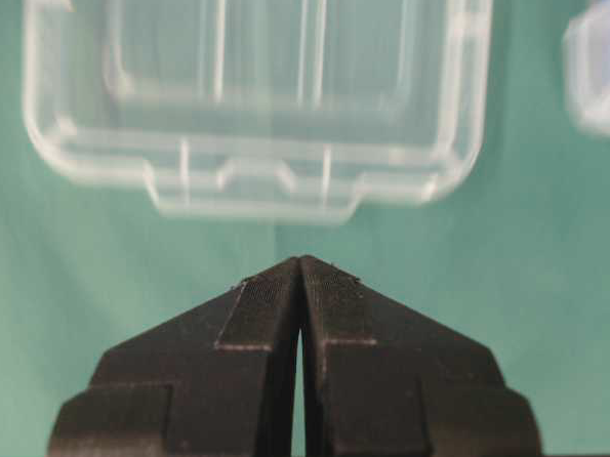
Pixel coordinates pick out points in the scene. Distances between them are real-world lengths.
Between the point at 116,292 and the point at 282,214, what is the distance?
8.6cm

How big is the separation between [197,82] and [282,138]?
47mm

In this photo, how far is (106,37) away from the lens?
0.307 m

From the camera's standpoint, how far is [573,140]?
12.42 inches

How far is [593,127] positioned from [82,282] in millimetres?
251

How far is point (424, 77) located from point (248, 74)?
0.082 meters

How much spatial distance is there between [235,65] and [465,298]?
0.154 m

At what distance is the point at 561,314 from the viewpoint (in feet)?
1.046

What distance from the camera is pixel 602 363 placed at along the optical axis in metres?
0.321

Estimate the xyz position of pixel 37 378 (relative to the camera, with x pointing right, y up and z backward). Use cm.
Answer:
(-12.6, -7.1, -31.2)

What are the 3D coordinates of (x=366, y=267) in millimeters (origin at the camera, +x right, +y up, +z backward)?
(29, -19, -314)

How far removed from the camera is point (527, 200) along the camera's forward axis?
316mm

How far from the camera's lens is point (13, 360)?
0.311m

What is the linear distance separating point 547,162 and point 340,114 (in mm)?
101

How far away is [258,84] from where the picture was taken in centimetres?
30.9

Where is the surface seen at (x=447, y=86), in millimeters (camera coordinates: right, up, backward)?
(67, 66, -312)

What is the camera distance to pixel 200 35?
1.010 feet

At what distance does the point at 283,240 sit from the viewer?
1.025 ft
